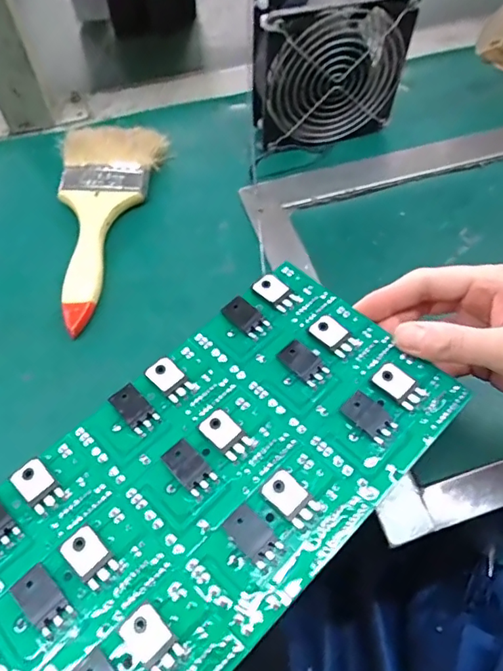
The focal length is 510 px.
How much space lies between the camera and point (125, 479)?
248 mm

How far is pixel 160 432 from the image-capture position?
0.853ft

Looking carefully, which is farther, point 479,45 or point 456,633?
point 479,45

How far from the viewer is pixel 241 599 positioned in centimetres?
21.6

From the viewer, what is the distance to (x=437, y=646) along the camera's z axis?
382mm

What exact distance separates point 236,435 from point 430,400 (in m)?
0.099

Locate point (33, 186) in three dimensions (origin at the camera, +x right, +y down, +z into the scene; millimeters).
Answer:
(-185, -127, 436)

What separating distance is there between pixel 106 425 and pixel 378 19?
1.134 feet

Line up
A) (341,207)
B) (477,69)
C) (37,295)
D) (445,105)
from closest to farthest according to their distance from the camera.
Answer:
1. (37,295)
2. (341,207)
3. (477,69)
4. (445,105)

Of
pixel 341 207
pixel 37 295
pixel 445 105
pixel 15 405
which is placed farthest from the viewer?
pixel 445 105

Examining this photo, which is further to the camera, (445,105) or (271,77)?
(445,105)

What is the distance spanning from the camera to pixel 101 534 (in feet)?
0.763

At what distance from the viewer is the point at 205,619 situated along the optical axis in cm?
21.2

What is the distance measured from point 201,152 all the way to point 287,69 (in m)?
0.105

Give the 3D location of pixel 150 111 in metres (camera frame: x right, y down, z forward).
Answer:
(-0.094, -0.208, 0.479)

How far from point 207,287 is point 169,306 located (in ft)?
0.109

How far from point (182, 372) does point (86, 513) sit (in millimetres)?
83

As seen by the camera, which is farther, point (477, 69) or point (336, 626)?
point (477, 69)

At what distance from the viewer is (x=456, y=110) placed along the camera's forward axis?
1.876 feet

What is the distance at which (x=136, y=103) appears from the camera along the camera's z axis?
49.1 centimetres

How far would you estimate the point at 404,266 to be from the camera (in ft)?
1.357

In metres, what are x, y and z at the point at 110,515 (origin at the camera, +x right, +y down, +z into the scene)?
(-0.065, 0.083, 0.237)

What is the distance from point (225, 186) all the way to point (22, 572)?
0.326 meters
